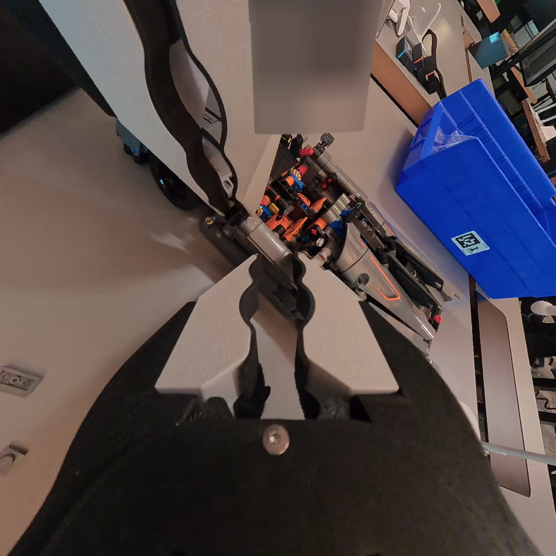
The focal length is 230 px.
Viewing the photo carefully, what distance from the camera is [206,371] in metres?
0.067

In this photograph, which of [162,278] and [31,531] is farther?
[162,278]

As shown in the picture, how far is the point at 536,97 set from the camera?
4.792m

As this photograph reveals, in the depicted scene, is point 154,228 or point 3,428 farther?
point 154,228

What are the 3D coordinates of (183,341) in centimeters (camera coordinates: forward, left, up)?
(7.6, 3.1, -2.1)

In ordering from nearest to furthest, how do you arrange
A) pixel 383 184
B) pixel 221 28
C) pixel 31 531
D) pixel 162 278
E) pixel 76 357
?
pixel 31 531, pixel 221 28, pixel 76 357, pixel 162 278, pixel 383 184

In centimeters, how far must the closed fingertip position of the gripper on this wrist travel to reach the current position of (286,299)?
3.9

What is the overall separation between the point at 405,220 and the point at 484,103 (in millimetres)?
242

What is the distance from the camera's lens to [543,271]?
31.8cm

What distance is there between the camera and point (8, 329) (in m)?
0.116

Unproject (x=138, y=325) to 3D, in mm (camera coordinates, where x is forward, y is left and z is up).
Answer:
(143, 86, -29)

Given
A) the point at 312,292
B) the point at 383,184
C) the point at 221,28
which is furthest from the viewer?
the point at 383,184

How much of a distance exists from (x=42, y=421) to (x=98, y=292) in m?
0.066

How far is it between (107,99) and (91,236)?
90mm

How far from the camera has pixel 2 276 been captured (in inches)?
4.71

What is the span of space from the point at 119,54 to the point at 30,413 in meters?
0.155

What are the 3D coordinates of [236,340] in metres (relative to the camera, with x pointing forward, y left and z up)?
(0.077, 0.014, -0.021)

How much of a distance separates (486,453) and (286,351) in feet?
0.981

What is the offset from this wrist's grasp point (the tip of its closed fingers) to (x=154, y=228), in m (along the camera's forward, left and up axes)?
(0.011, 0.087, 0.020)

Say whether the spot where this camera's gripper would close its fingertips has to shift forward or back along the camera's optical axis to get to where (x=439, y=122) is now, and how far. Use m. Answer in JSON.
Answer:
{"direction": "forward", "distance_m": 0.216}

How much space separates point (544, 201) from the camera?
0.421m

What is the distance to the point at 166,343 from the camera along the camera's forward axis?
75mm

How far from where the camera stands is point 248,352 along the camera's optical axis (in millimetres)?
73

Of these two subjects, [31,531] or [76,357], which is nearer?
[31,531]

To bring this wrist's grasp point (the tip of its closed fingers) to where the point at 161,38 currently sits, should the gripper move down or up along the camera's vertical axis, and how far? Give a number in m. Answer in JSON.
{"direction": "up", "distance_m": 0.062}

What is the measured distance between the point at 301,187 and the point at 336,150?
6.03 inches

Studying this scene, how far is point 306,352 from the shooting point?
0.073 m
